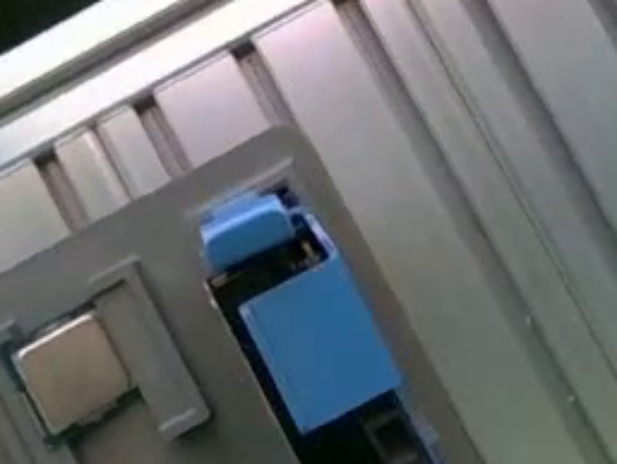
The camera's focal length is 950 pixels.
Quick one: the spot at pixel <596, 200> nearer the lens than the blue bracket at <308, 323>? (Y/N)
N
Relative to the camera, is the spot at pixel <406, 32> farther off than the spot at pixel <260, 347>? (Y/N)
Y
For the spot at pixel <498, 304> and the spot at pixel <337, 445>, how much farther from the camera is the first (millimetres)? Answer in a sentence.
I'd say 153 mm.
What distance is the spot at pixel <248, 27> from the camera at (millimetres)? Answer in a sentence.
The camera is 326 mm from the spot at pixel <248, 27>.
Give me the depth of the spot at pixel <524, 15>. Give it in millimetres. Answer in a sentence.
The depth is 330 mm.
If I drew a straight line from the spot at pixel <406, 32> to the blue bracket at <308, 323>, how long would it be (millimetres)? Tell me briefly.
179 mm or so.
